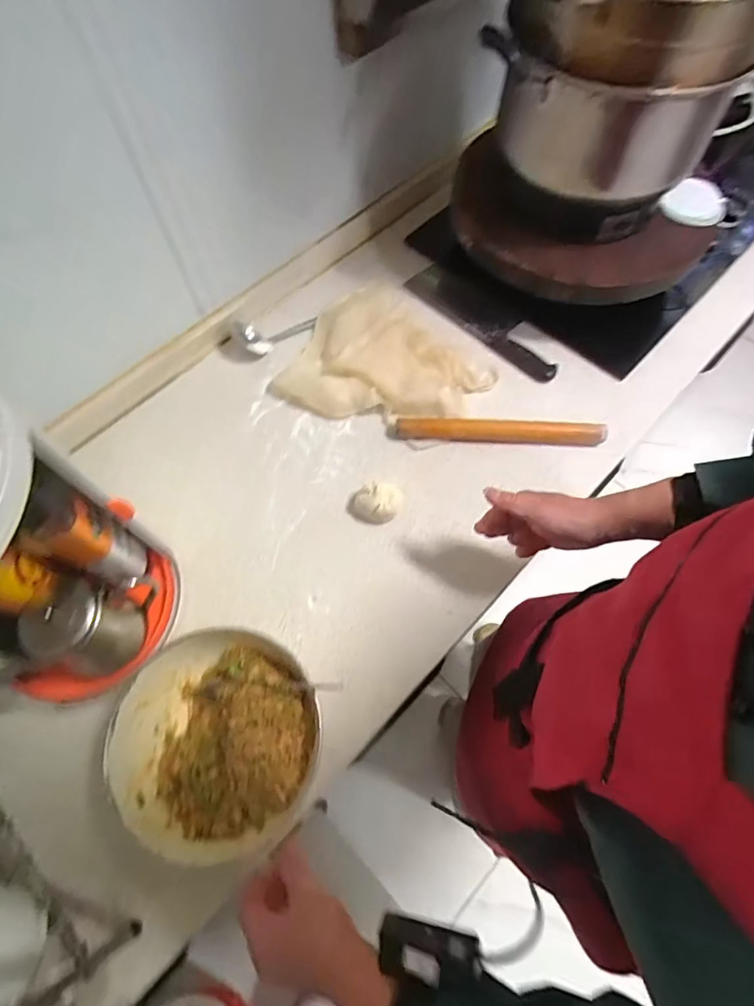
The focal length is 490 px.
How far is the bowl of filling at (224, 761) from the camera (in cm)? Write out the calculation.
Edge pixels: (211, 628), (211, 867)
Actual size parallel to the image plane ≈ 24.2 cm
Size in pixels = 867 - 628 = 239 px
Depth = focal length · actual size / size in pixels = 490 · 24.2 / 239 = 49.6 cm
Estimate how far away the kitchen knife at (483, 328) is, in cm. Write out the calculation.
Edge pixels: (419, 272), (558, 370)
Actual size parallel to the image plane ≈ 26.1 cm
Size in pixels = √((558 - 419)² + (370 - 272)²) = 170 px
Depth = focal length · actual size / size in pixels = 490 · 26.1 / 170 = 75.2 cm
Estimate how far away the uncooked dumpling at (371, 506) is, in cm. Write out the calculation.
Edge pixels: (347, 503), (403, 503)
Actual size parallel to the image plane ≈ 7.1 cm
Size in pixels = 403 - 347 = 56 px
Depth = focal length · actual size / size in pixels = 490 · 7.1 / 56 = 62.1 cm
